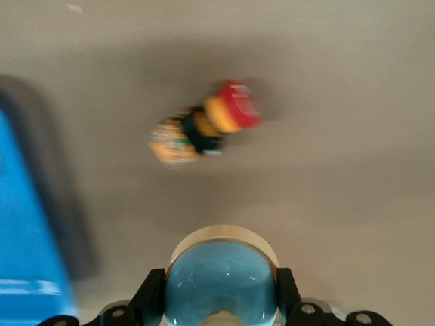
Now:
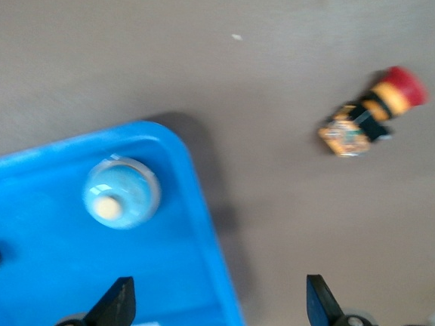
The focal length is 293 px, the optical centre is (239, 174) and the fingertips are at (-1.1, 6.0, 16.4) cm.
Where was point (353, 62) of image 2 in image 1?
[197, 65]
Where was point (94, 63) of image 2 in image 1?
out of view
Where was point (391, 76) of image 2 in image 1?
[224, 92]
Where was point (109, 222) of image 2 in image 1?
out of view
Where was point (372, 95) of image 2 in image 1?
[202, 107]
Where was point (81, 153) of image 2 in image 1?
out of view
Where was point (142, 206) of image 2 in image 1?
out of view
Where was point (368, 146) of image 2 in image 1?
[195, 157]
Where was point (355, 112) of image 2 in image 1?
[184, 121]
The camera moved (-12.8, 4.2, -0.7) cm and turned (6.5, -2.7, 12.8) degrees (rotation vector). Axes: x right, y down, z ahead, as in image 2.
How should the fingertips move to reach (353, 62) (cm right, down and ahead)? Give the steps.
Match in image 1: (197, 65)
Lens distortion: small
Without the rotation = (197, 65) rotated by (-6.5, 2.7, -12.8) degrees = (194, 112)
Disparity in x = 194 - 353 = -159 px
Pixels from centre = 194 - 239 = -45 px
Depth = (focal length * move right - pixels from centre * move ahead) / disparity = (293 * (-12.8) - (-45) * (-0.7)) / (-159) = (-3750.4 - 31.5) / (-159) = -3781.9 / (-159) = 23.8 cm
Right of the camera = (x - centre x) * depth / focal length = (353 - 239) * 23.8 / 293 = 9.3 cm
Down from the camera = (y - centre y) * depth / focal length = (62 - 174) * 23.8 / 293 = -9.1 cm
From the fingertips = (right, down, depth) - fingertips = (9.3, -9.1, 23.8) - (-1.1, 6.0, 16.4) = (10.4, -15.1, 7.4) cm
Between the fingers? no
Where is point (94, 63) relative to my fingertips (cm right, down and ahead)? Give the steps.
Match in image 1: out of view, so can't triangulate
Depth: about 24.3 cm
Right of the camera: about -12.2 cm
Down from the camera: about -9.3 cm
From the fingertips = (right, down, depth) - fingertips = (-12.2, -9.3, 24.3) - (-1.1, 6.0, 16.4) = (-11.1, -15.3, 7.9) cm
Between the fingers? no
